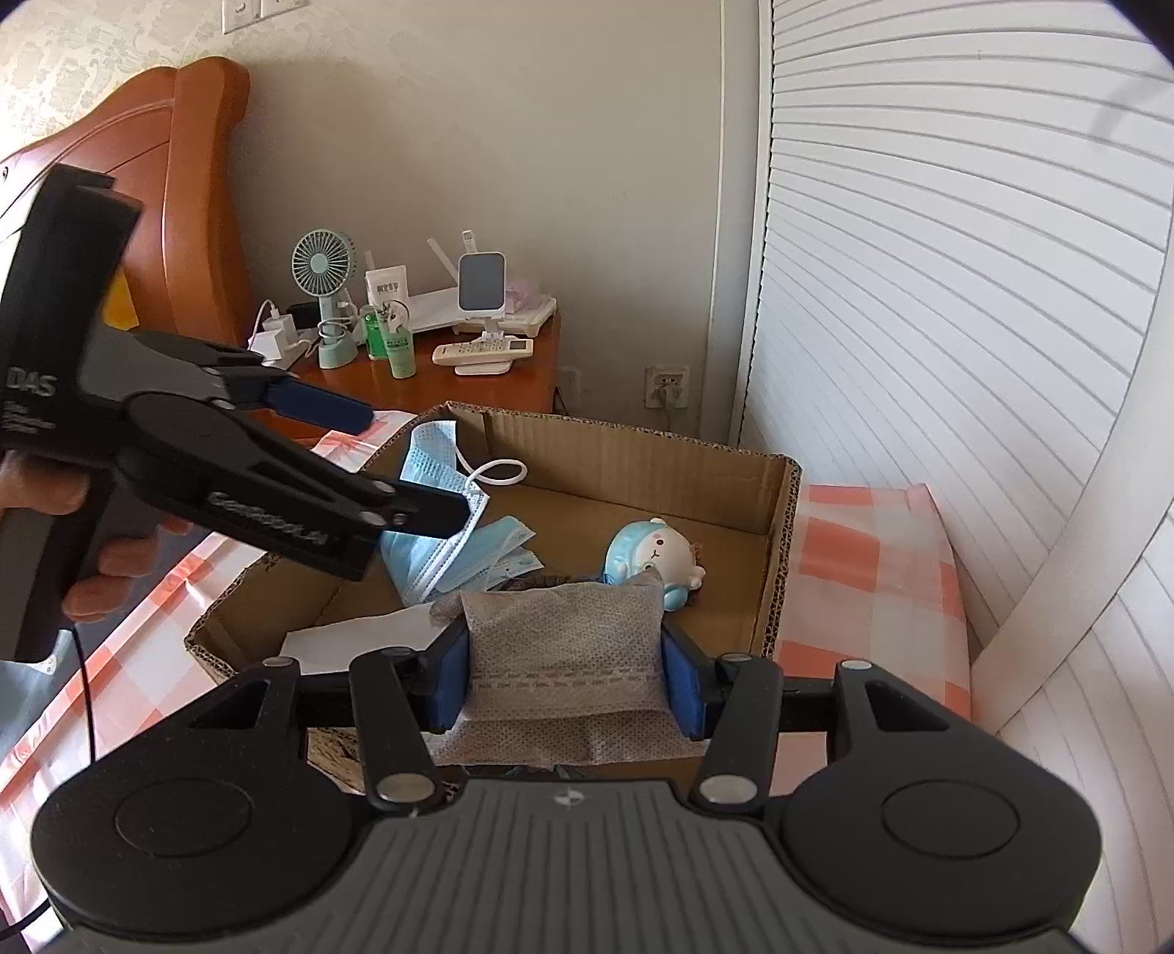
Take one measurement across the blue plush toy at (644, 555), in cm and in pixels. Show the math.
Physical span ≈ 5.3 cm
Edge pixels: (612, 540), (701, 582)
Span in the image = sqrt((701 - 612)^2 + (582 - 540)^2) = 98 px
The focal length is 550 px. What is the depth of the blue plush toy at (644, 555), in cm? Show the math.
Distance from the camera = focal length * physical span / span in the image = 550 * 5.3 / 98 = 29.7 cm
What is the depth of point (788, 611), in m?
0.308
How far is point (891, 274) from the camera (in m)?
0.413
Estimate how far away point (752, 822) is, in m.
0.049
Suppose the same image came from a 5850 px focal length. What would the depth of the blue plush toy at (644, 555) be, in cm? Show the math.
Distance from the camera = focal length * physical span / span in the image = 5850 * 5.3 / 98 = 316.4 cm
